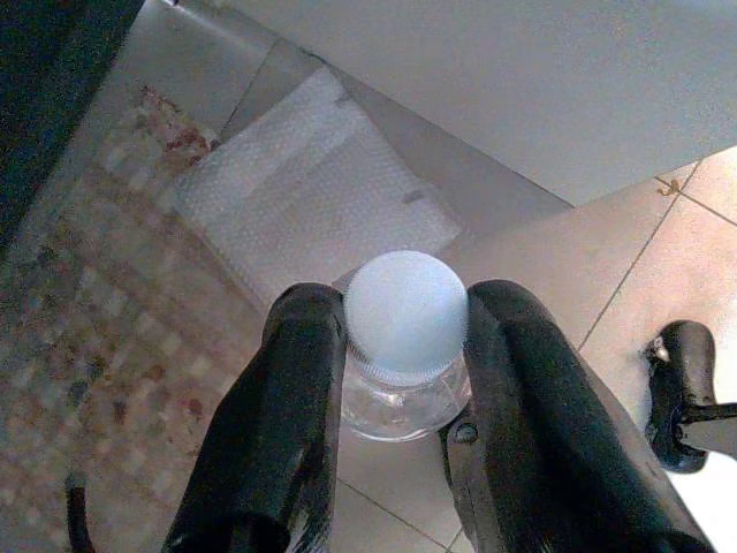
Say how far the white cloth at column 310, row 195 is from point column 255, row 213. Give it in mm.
82
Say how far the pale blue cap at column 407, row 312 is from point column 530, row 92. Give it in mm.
380
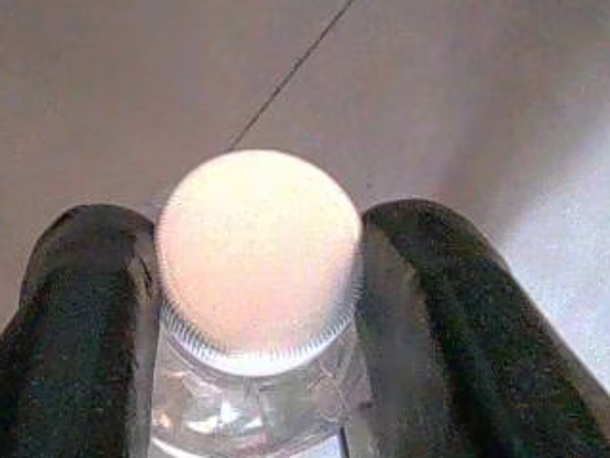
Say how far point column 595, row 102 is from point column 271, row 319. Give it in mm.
612
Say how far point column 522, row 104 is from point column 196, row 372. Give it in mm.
590
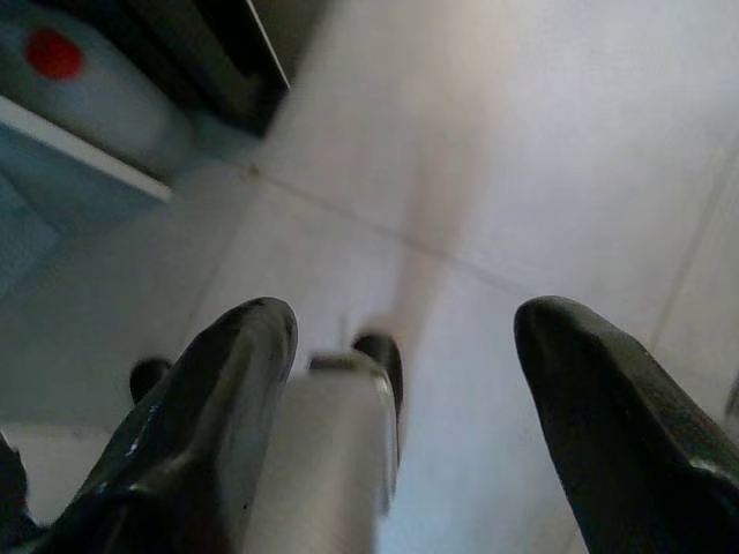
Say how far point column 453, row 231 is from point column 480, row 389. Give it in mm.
212
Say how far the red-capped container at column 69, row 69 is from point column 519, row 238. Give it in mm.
538
